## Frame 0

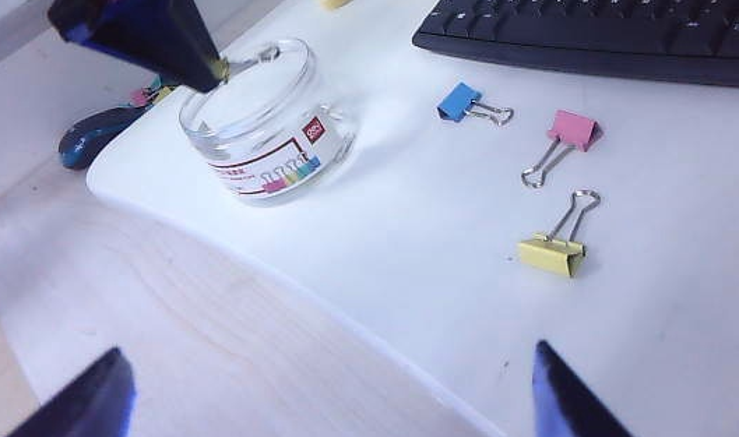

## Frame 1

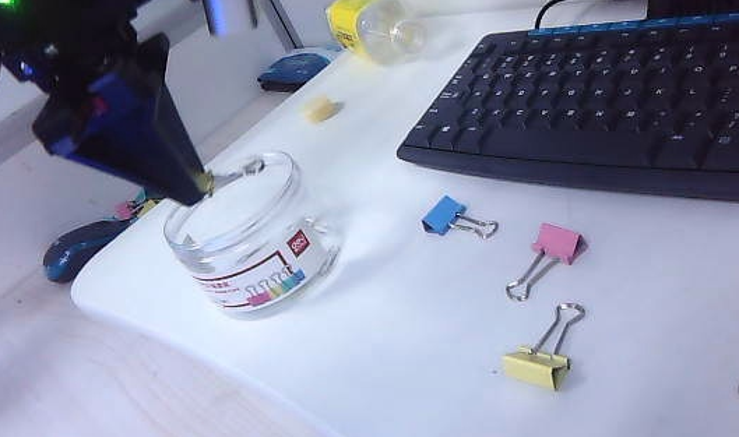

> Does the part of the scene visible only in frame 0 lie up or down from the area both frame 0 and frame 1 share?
Down
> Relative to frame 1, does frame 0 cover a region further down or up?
Down
